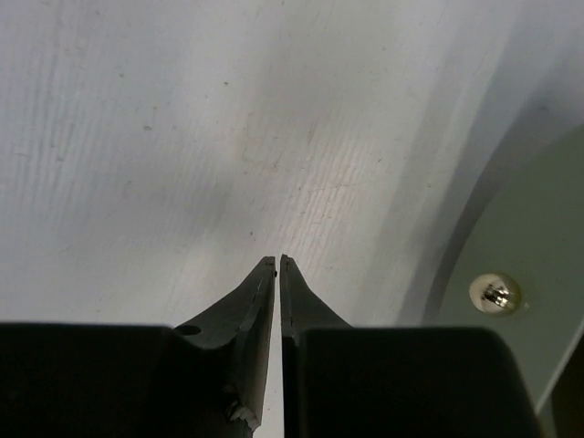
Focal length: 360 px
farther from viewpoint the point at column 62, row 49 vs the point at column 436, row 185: The point at column 436, row 185.
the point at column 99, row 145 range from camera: 15.0 cm.
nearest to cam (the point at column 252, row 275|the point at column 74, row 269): The point at column 252, row 275.
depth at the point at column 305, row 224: 19.0 cm.
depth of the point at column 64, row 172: 15.0 cm.
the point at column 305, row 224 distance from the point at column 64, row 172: 11.3 cm.
